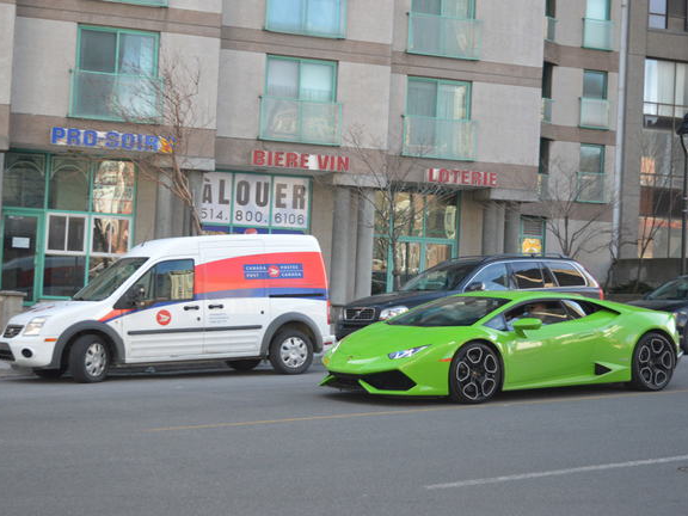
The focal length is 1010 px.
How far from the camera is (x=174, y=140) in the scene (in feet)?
77.2

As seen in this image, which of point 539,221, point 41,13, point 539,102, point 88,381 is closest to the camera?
point 88,381

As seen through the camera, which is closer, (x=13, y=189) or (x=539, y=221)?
(x=13, y=189)

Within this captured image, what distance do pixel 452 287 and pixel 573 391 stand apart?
13.0 feet

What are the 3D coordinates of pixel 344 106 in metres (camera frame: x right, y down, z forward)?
(0.02, -4.25, 28.25)

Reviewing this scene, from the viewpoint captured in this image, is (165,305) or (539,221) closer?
(165,305)

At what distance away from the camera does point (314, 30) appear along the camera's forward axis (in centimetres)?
2819

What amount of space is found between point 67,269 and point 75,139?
12.8ft

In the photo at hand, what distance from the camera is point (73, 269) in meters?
27.3

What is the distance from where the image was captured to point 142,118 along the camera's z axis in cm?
2540

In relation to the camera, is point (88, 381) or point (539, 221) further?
point (539, 221)

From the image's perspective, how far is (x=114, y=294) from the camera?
47.1 feet

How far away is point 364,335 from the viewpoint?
1186 cm

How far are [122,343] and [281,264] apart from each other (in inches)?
112

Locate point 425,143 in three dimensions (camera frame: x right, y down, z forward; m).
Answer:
(2.40, -3.34, 29.43)

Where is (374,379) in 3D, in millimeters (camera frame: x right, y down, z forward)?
(336, 1335, 11069)

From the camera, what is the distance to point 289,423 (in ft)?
32.2

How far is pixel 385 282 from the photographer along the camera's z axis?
3112 cm

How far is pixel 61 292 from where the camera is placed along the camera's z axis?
27.1 meters

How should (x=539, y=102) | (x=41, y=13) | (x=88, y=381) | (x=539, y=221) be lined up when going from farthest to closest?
1. (x=539, y=221)
2. (x=539, y=102)
3. (x=41, y=13)
4. (x=88, y=381)

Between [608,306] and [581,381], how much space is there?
43.6 inches

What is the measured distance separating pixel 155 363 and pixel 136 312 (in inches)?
33.3

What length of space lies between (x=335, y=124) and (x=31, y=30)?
8345mm
